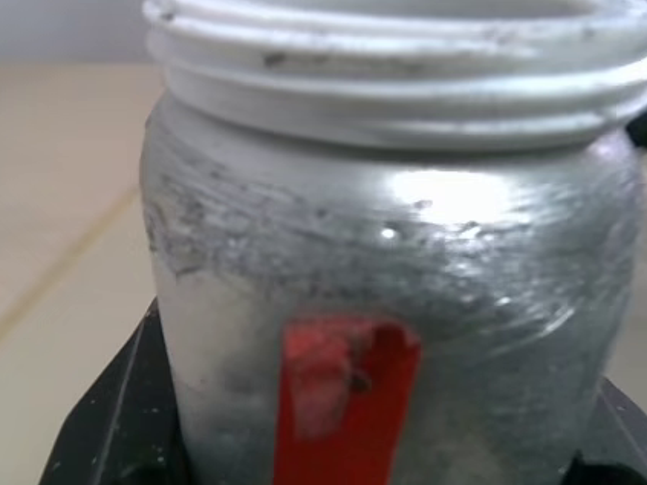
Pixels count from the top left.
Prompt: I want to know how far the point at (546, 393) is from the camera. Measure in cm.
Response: 6

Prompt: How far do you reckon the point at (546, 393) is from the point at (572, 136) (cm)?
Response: 2

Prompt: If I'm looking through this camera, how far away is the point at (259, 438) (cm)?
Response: 5

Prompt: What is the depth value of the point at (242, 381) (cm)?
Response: 5

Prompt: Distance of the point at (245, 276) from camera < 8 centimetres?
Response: Yes

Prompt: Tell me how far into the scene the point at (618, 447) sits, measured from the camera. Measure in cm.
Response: 6

